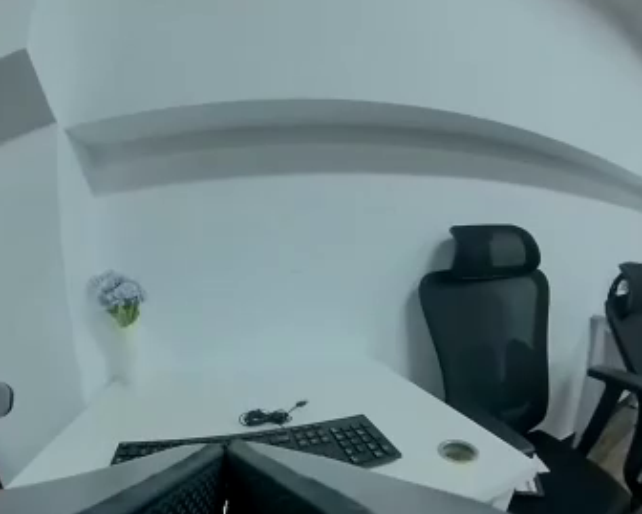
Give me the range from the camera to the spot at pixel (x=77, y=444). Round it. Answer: 32 cm
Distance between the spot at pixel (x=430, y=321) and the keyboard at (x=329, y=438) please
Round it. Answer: 56 cm
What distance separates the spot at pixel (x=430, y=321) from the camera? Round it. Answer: 88 cm
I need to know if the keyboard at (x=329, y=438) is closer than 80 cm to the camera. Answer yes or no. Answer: Yes
